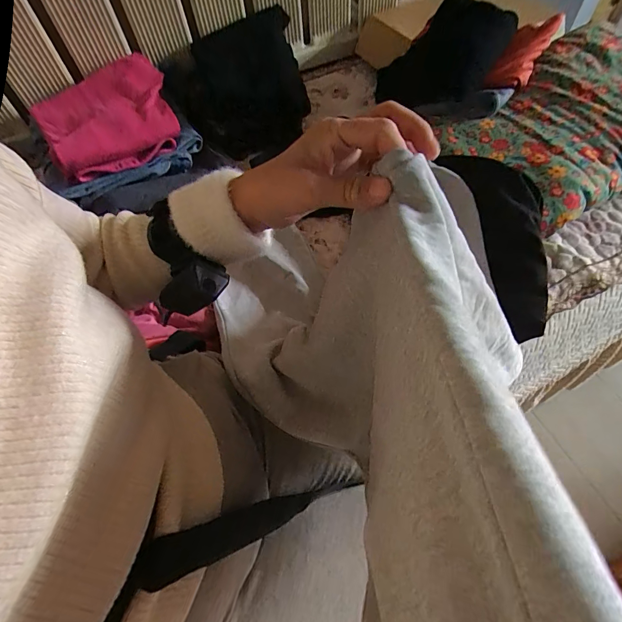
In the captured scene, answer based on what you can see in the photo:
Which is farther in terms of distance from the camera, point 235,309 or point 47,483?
point 235,309

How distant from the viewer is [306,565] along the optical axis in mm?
342

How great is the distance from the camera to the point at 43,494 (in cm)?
15.6

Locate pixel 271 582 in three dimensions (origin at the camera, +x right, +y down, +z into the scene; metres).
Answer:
(-0.036, 0.244, 0.333)

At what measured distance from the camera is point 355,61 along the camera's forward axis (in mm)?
885

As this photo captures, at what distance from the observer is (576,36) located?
726mm

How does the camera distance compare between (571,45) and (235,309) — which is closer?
(235,309)

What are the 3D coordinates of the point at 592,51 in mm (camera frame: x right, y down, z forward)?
(509, -470, 670)

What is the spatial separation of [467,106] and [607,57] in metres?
0.27

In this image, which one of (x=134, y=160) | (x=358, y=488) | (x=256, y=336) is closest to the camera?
(x=358, y=488)

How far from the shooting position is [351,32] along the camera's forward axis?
2.806 ft

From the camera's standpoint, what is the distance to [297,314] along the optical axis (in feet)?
1.76

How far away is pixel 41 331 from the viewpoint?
0.617ft

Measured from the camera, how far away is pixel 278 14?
772 millimetres

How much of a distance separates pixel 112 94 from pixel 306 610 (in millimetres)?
830

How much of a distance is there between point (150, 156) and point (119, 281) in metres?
0.41

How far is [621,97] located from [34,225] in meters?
0.85

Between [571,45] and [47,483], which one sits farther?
[571,45]

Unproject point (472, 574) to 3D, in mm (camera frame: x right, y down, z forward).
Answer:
(53, 86, 121)

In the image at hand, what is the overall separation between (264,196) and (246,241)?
0.164ft

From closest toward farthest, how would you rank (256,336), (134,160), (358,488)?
(358,488)
(256,336)
(134,160)

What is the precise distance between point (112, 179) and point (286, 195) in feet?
1.80

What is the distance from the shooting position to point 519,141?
0.60 metres
